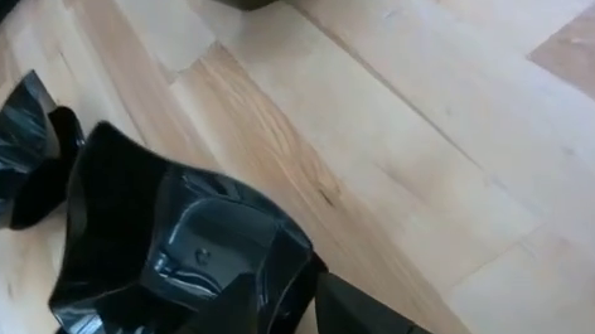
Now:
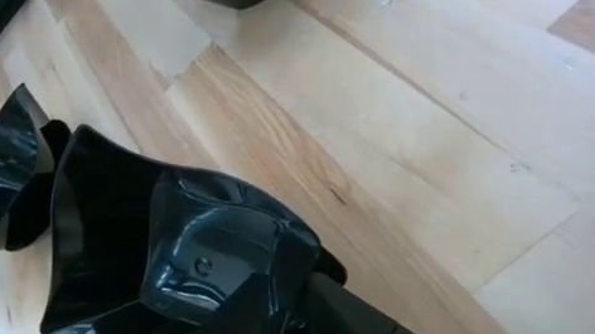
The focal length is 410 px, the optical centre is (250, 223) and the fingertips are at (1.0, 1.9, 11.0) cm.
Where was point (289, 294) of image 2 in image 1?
[279, 287]
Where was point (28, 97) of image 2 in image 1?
[38, 84]
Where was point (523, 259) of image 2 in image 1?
[490, 266]
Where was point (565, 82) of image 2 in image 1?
[539, 108]
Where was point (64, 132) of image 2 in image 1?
[72, 120]
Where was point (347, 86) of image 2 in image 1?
[342, 94]
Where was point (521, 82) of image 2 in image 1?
[500, 104]
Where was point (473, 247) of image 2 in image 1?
[445, 252]
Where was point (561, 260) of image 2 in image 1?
[524, 269]
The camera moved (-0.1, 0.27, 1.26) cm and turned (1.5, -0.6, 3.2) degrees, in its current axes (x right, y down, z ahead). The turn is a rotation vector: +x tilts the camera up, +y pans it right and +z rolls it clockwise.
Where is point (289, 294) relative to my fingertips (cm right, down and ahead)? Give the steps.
Match in image 1: (279, 287)
Lens distortion: small
With the camera's turn undone = (279, 287) rotated by (-1.5, 0.6, -3.2) degrees = (287, 296)
Shift in x = 287 - 289 = -2 px, too small to triangulate
Depth by eye ≈ 11.1 cm
Right of the camera = (x - centre x) * depth / focal length = (289 - 250) * 11.1 / 410 = 1.1 cm
Down from the camera = (y - centre y) * depth / focal length = (294 - 223) * 11.1 / 410 = 1.9 cm
Offset = (right, down, depth) - fingertips = (1.1, 1.9, 11.1) - (1.0, 1.9, 11.0) = (0.1, 0.0, 0.1) cm
Between the fingers? yes
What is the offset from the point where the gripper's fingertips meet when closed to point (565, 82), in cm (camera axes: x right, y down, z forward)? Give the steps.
Match in image 1: (539, 108)
Lens distortion: small
With the camera's turn undone = (539, 108) rotated by (-1.5, 0.6, -3.2) degrees = (537, 103)
Shift in x = 537 - 565 = -28 px
Pixels from centre = 537 - 250 = 287 px
Depth = (focal length * move right - pixels from centre * move ahead) / shift = (410 * (-0.1) - 287 * 1.26) / (-28) = (-41 - 361.62) / (-28) = -402.62 / (-28) = 14.4 cm
Right of the camera = (x - centre x) * depth / focal length = (565 - 250) * 14.4 / 410 = 11.1 cm
Down from the camera = (y - centre y) * depth / focal length = (82 - 223) * 14.4 / 410 = -5.0 cm
Offset = (right, down, depth) - fingertips = (11.1, -5.0, 14.4) - (1.0, 1.9, 11.0) = (10.1, -6.9, 3.4) cm
Between the fingers? no
